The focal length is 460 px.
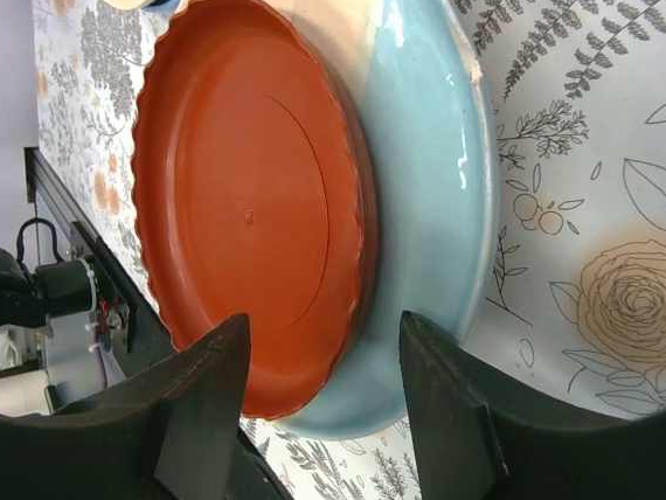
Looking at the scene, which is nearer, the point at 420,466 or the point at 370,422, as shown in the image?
the point at 420,466

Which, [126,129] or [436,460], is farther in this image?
[126,129]

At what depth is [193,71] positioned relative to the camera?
0.707 ft

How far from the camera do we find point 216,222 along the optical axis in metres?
0.228

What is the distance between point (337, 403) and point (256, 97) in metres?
0.128

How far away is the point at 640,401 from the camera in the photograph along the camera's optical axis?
0.146m

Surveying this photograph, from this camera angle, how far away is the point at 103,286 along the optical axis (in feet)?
1.693

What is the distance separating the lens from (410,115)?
0.462ft

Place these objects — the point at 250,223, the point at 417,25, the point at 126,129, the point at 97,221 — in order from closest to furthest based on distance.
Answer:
the point at 417,25 < the point at 250,223 < the point at 126,129 < the point at 97,221

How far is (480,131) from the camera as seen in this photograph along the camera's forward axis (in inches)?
4.75

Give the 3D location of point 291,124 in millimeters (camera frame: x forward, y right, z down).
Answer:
(177, -16, -48)

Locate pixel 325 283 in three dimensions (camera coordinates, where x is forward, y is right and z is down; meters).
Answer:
(0.174, -0.003, 0.013)

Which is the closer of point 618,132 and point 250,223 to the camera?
point 618,132

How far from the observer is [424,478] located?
10.9cm

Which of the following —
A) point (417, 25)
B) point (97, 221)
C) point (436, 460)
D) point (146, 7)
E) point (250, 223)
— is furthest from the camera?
point (97, 221)

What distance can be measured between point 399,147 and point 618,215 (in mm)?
72

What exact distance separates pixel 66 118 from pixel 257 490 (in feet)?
1.580

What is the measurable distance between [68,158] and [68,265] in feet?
0.483

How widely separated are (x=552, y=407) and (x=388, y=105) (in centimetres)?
10.3

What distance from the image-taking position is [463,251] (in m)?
0.132

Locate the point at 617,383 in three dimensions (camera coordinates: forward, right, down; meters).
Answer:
(0.150, 0.094, 0.044)

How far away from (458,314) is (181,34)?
0.167 m

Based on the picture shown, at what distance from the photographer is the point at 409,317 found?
0.137 meters
